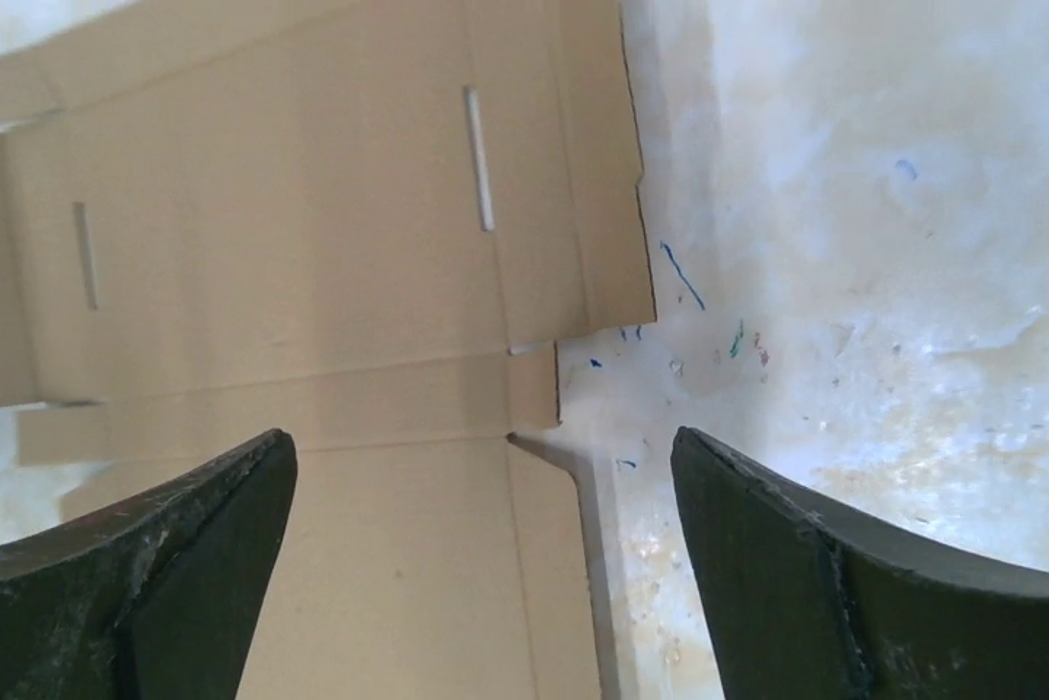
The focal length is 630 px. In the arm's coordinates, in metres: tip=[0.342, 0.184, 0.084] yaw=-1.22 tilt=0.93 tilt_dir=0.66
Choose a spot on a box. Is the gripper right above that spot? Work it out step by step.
Box: at (287, 225)
Going straight down, the gripper lands at: (561, 416)
Gap right in the picture ≈ -0.110 m
Gap up in the picture ≈ 0.070 m
Picture right, in the arm's axes = (cos(yaw), sin(yaw)) = (cos(-1.22), sin(-1.22)) = (0.344, -0.939)
Picture up, in the arm's axes = (-sin(yaw), cos(yaw)) = (0.939, 0.344)
Move = gap right × picture right + gap up × picture up = -0.110 × (0.344, -0.939) + 0.070 × (0.939, 0.344) = (0.028, 0.127) m
New position = tip + move = (0.342, 0.184) + (0.028, 0.127) = (0.370, 0.311) m
Distance to move = √(0.028² + 0.127²) = 0.130 m
Lined up (within 0.02 m)? 0.130 ≥ 0.02, so no
